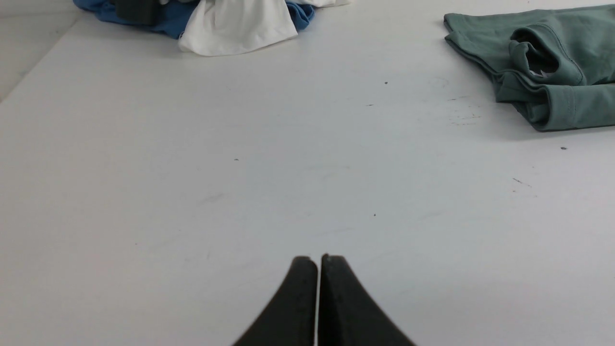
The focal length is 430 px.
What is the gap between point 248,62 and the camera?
1.671 feet

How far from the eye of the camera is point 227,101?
0.443 meters

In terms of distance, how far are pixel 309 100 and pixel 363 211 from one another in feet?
0.541

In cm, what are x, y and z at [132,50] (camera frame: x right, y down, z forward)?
(-22.6, -16.3, 55.7)

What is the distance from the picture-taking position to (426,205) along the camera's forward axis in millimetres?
311

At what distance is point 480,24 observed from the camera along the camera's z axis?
0.534 meters

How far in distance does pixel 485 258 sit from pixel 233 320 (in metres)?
0.158

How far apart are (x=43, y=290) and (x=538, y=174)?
0.352 meters

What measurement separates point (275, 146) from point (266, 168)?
3.1 centimetres

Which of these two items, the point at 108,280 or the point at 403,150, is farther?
the point at 403,150

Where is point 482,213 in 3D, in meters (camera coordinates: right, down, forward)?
(0.119, 0.024, 0.302)

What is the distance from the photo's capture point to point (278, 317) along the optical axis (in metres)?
0.083

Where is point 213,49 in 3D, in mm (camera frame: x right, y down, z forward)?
(-118, -159, 534)

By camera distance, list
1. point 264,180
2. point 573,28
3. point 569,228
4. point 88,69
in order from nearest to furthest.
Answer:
point 569,228
point 264,180
point 573,28
point 88,69

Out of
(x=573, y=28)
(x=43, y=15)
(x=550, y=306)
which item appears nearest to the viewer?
(x=550, y=306)

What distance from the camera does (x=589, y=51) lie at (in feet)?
1.328

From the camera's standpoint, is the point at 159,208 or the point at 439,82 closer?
the point at 159,208

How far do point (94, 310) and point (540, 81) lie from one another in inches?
15.11

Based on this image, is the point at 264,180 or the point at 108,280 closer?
the point at 108,280

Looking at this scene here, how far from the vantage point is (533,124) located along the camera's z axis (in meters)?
0.373

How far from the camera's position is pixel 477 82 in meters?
0.437

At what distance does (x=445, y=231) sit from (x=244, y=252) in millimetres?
135

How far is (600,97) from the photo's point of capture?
35.6cm
